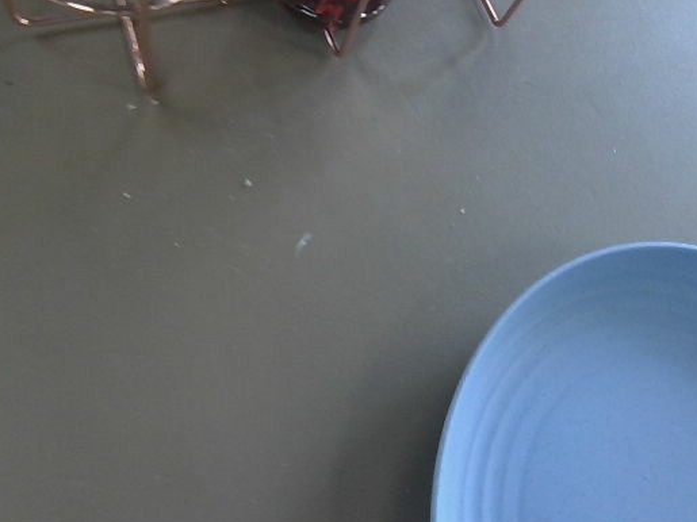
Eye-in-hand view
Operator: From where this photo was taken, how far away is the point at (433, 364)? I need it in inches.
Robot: 8.6 inches
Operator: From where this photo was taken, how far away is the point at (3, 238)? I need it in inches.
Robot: 7.7 inches
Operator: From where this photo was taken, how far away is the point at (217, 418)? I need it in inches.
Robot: 7.7 inches
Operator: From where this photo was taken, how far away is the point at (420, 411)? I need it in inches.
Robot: 8.4 inches
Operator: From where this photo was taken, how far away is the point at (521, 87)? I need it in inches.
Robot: 10.3 inches
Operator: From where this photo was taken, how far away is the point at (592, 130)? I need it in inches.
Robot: 10.4 inches
